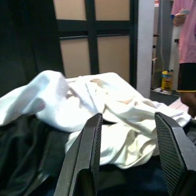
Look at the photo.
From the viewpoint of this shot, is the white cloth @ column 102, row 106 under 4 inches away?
No.
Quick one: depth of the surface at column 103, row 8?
Approx. 34.6 inches.
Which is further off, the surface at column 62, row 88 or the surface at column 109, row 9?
The surface at column 109, row 9.
